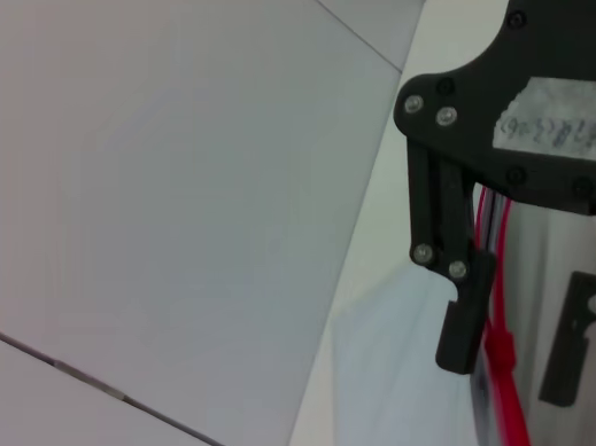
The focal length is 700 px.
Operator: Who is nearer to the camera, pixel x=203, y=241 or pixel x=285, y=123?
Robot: pixel x=203, y=241
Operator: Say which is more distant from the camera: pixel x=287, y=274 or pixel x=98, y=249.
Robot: pixel x=287, y=274
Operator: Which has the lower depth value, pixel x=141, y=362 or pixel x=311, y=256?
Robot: pixel x=141, y=362
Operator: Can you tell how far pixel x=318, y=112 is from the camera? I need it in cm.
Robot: approx. 65.1 centimeters
